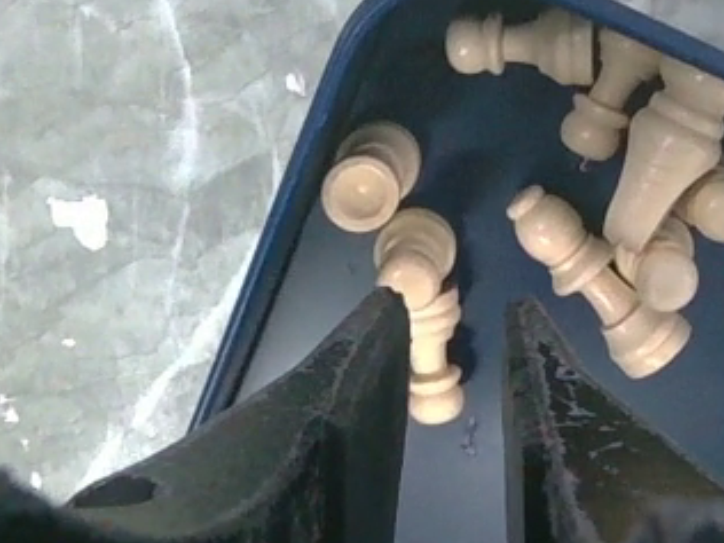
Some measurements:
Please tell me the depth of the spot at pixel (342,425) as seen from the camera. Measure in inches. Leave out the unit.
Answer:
3.8
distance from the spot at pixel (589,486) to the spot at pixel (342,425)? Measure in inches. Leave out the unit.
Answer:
1.1
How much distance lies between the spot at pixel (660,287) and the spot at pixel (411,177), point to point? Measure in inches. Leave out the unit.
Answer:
2.0
